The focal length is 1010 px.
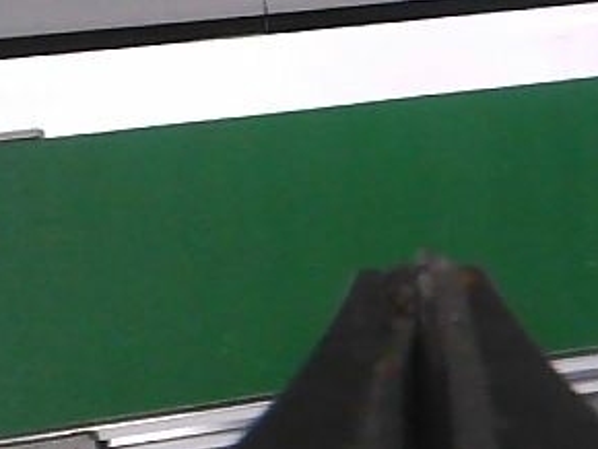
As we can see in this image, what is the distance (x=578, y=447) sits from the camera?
0.078 meters

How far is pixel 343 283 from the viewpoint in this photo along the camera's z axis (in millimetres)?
374

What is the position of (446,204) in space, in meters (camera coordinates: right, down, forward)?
(0.058, -0.007, 0.397)

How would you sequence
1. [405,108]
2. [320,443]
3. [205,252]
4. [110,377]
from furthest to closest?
1. [405,108]
2. [205,252]
3. [110,377]
4. [320,443]

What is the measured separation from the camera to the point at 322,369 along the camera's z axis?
0.095 metres

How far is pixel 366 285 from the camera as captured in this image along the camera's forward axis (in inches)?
4.46

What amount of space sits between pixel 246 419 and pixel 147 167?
130mm

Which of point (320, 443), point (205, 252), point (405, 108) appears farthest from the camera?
point (405, 108)

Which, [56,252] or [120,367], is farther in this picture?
[56,252]

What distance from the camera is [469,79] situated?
1.854 feet

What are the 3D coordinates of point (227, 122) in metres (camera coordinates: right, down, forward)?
(-0.031, -0.045, 0.446)

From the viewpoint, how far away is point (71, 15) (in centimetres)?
60.7

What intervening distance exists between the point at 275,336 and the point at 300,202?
67 mm

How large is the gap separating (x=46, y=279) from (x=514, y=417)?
0.325m

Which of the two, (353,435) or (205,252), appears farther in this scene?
(205,252)

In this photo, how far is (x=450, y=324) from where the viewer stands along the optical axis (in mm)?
101

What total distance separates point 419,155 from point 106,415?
0.526 ft

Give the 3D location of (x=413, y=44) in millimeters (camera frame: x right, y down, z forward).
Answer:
(68, -107, 595)

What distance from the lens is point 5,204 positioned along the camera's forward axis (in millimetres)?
421

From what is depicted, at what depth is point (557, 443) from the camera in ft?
0.260

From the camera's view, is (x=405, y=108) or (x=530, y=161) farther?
(x=405, y=108)

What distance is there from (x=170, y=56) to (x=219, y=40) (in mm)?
32

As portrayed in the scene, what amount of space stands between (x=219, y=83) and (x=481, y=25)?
0.163m
